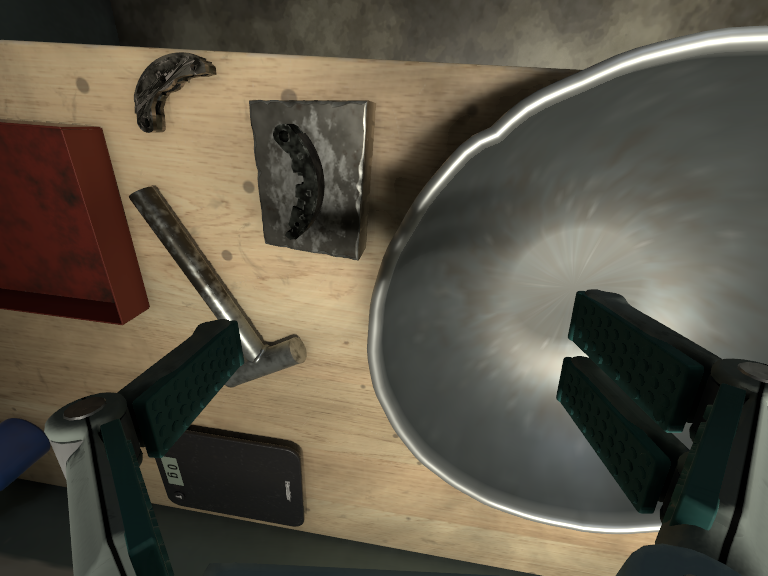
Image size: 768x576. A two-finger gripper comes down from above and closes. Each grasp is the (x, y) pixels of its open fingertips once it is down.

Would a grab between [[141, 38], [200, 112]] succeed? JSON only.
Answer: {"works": true}

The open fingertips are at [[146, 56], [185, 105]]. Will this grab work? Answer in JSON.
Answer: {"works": true}

